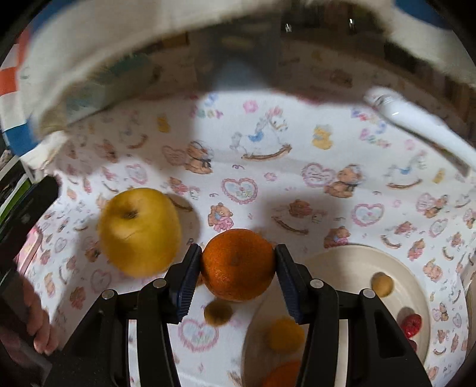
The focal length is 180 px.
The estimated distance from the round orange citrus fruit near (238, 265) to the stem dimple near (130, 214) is 106 mm.
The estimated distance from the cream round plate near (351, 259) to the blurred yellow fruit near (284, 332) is 97 mm.
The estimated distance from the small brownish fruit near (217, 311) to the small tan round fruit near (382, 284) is 161 mm.
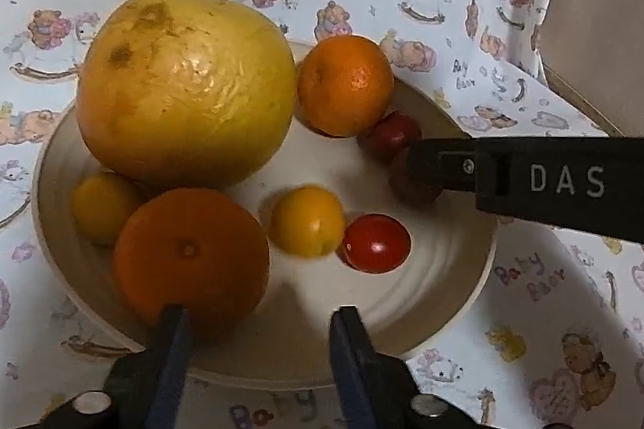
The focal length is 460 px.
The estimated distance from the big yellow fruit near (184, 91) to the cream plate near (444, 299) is 117 mm.
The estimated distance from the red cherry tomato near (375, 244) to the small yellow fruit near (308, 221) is 27 mm.
